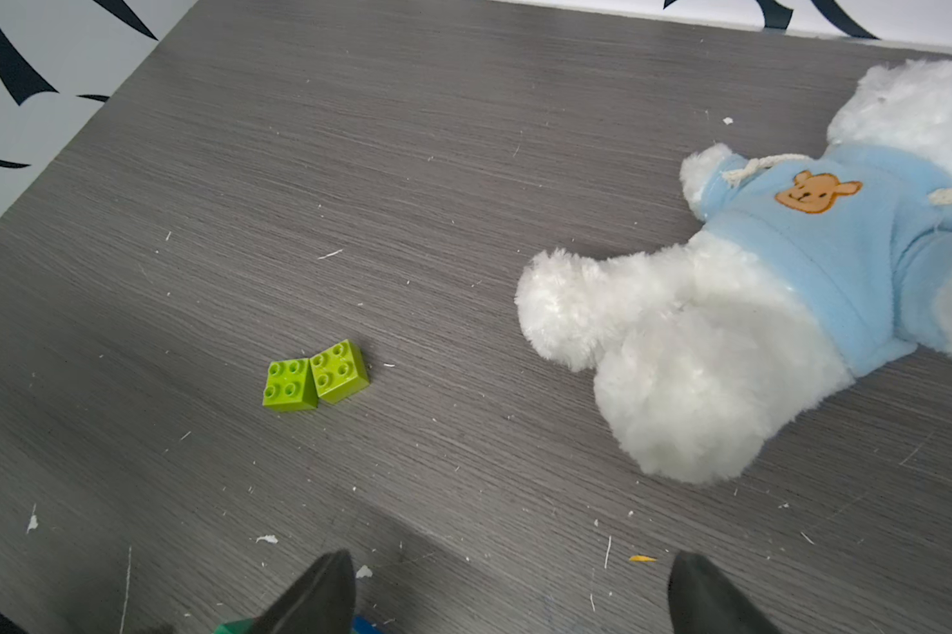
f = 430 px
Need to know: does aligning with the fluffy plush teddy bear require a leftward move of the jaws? no
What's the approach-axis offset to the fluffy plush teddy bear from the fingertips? Approximately 0.133 metres.
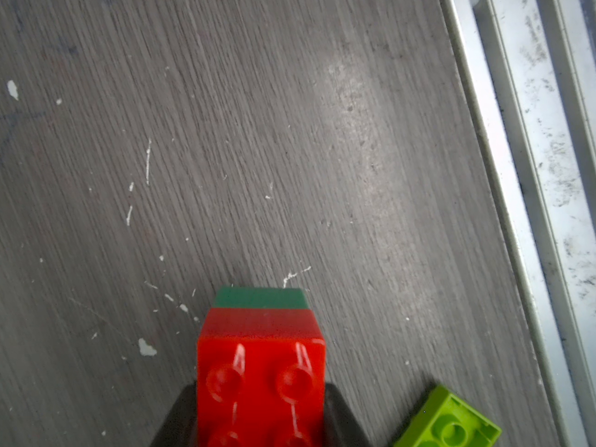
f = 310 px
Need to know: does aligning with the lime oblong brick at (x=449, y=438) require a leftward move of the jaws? no
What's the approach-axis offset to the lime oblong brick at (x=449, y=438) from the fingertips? Approximately 0.033 metres.
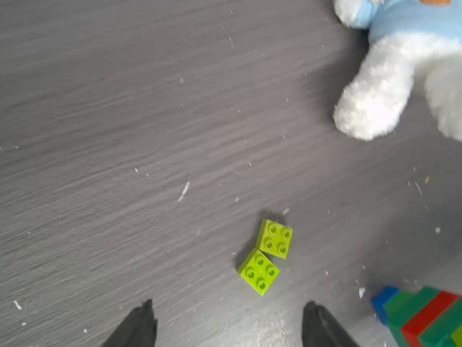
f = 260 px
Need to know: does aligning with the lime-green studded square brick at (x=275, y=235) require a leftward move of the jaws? no
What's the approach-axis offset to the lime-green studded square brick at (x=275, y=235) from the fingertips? Approximately 0.166 metres.
